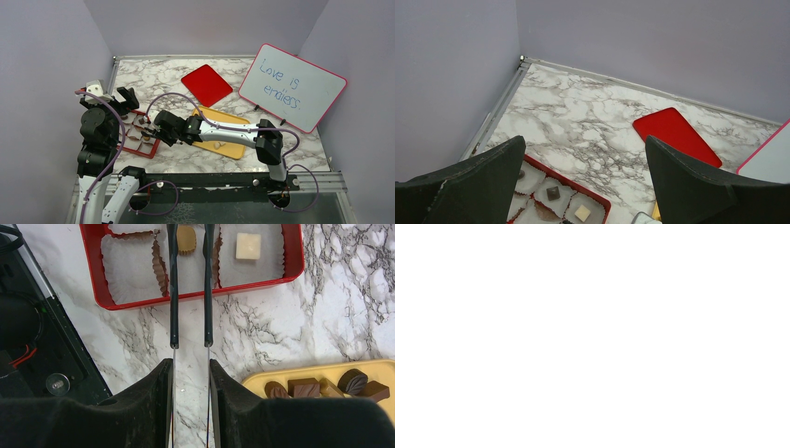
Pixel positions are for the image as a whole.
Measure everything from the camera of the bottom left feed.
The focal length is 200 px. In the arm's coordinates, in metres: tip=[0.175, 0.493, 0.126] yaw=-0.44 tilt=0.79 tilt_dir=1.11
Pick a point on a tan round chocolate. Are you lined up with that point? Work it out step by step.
Tan round chocolate: pixel (186, 240)
Going straight down, the gripper lands at: (193, 345)
Gap right in the picture ≈ -0.006 m
Gap up in the picture ≈ 0.119 m
Picture right, in the arm's axes = (cos(yaw), sin(yaw)) = (cos(-0.44), sin(-0.44)) = (0.905, -0.426)
Picture up, in the arm's axes = (-sin(yaw), cos(yaw)) = (0.426, 0.905)
Move = gap right × picture right + gap up × picture up = -0.006 × (0.905, -0.426) + 0.119 × (0.426, 0.905) = (0.045, 0.110) m
Target = tip + move = (0.175, 0.493) + (0.045, 0.110) = (0.220, 0.603) m
Length of the move = √(0.045² + 0.110²) = 0.119 m
Lined up (within 0.02 m)? 0.119 ≥ 0.02, so no
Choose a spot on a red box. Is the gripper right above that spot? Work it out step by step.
Red box: pixel (195, 294)
Going straight down, the gripper lands at: (193, 345)
Gap right in the picture ≈ 0.003 m
Gap up in the picture ≈ 0.055 m
Picture right, in the arm's axes = (cos(yaw), sin(yaw)) = (cos(-0.44), sin(-0.44)) = (0.905, -0.426)
Picture up, in the arm's axes = (-sin(yaw), cos(yaw)) = (0.426, 0.905)
Move = gap right × picture right + gap up × picture up = 0.003 × (0.905, -0.426) + 0.055 × (0.426, 0.905) = (0.026, 0.048) m
Target = tip + move = (0.175, 0.493) + (0.026, 0.048) = (0.201, 0.541) m
Length of the move = √(0.026² + 0.048²) = 0.055 m
Lined up (within 0.02 m)? 0.055 ≥ 0.02, so no
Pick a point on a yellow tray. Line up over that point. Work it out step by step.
Yellow tray: pixel (298, 371)
Going straight down, the gripper lands at: (193, 345)
Gap right in the picture ≈ 0.135 m
Gap up in the picture ≈ -0.035 m
Picture right, in the arm's axes = (cos(yaw), sin(yaw)) = (cos(-0.44), sin(-0.44)) = (0.905, -0.426)
Picture up, in the arm's axes = (-sin(yaw), cos(yaw)) = (0.426, 0.905)
Move = gap right × picture right + gap up × picture up = 0.135 × (0.905, -0.426) + (-0.035) × (0.426, 0.905) = (0.107, -0.089) m
Target = tip + move = (0.175, 0.493) + (0.107, -0.089) = (0.282, 0.404) m
Length of the move = √(0.107² + (-0.089)²) = 0.139 m
Lined up before the move (within 0.02 m)? 0.139 ≥ 0.02, so no
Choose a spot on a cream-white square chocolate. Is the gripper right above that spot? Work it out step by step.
Cream-white square chocolate: pixel (248, 246)
Going straight down, the gripper lands at: (193, 345)
Gap right in the picture ≈ 0.061 m
Gap up in the picture ≈ 0.112 m
Picture right, in the arm's axes = (cos(yaw), sin(yaw)) = (cos(-0.44), sin(-0.44)) = (0.905, -0.426)
Picture up, in the arm's axes = (-sin(yaw), cos(yaw)) = (0.426, 0.905)
Move = gap right × picture right + gap up × picture up = 0.061 × (0.905, -0.426) + 0.112 × (0.426, 0.905) = (0.103, 0.075) m
Target = tip + move = (0.175, 0.493) + (0.103, 0.075) = (0.278, 0.568) m
Length of the move = √(0.103² + 0.075²) = 0.127 m
Lined up (within 0.02 m)? 0.127 ≥ 0.02, so no
